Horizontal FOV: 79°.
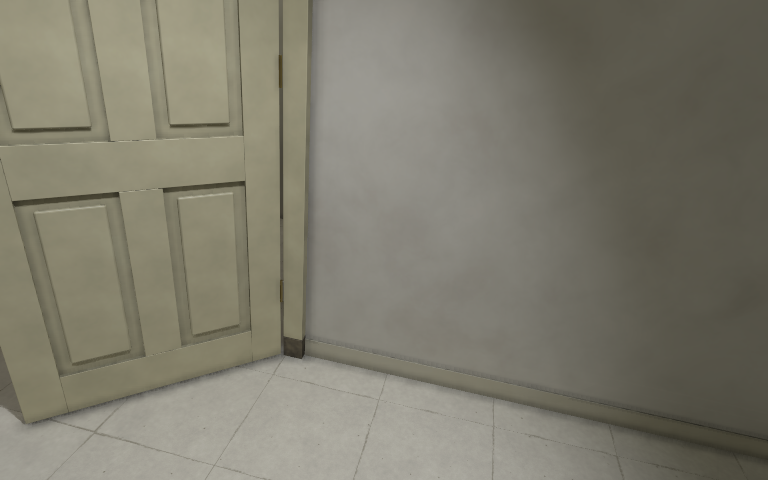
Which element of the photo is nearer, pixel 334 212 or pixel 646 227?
pixel 646 227

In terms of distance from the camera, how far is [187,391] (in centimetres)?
161.2

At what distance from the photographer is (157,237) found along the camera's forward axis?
4.560 feet

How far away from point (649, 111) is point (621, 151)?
0.118 meters

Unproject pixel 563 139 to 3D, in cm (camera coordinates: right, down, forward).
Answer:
(49.9, -28.0, 130.8)

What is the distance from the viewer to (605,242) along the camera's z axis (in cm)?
140.0

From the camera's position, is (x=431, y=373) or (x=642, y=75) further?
(x=431, y=373)

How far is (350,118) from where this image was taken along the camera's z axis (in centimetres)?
141.7

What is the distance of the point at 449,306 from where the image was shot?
160.9cm

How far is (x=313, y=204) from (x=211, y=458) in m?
0.829

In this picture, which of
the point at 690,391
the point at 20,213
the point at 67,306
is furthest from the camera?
the point at 690,391

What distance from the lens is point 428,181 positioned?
144.4 centimetres

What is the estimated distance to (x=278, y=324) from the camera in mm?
1751

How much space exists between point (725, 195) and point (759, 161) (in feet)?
0.363

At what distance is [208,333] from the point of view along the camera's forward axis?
5.345 ft

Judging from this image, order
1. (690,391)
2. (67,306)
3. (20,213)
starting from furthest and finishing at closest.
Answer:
(690,391) → (67,306) → (20,213)

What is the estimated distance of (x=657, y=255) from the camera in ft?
4.535

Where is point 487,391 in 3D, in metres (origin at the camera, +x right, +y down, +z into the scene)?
(0.376, 0.551, 1.711)

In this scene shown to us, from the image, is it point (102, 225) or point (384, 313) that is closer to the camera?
point (102, 225)

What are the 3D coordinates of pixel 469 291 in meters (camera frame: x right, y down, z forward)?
(0.285, 0.172, 1.568)

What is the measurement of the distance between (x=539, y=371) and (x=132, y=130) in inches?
57.90

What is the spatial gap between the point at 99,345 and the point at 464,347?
1.179m

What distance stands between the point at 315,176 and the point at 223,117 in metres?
0.329
